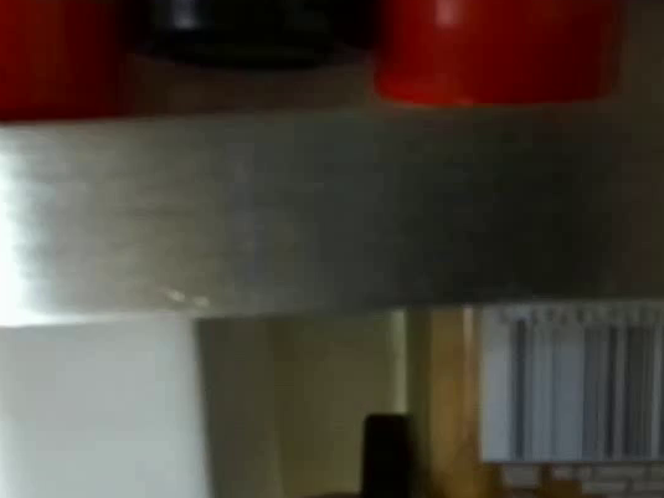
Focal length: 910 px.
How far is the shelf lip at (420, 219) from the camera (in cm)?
11.3
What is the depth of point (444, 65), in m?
0.159
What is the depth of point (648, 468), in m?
0.130
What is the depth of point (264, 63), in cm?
16.9
